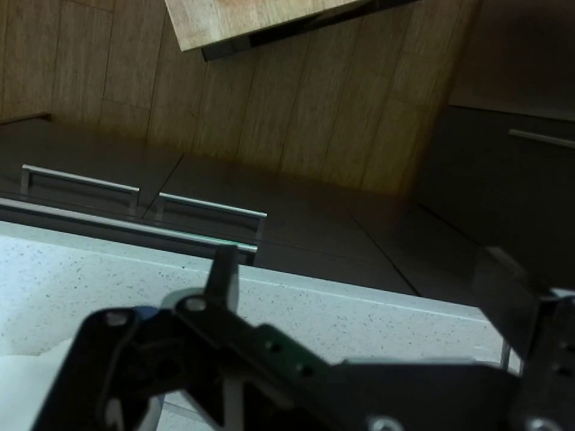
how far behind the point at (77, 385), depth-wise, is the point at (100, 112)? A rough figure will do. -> 1.2 metres.
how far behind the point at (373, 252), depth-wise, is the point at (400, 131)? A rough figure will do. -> 0.6 metres.
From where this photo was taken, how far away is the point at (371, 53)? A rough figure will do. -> 1.3 metres.
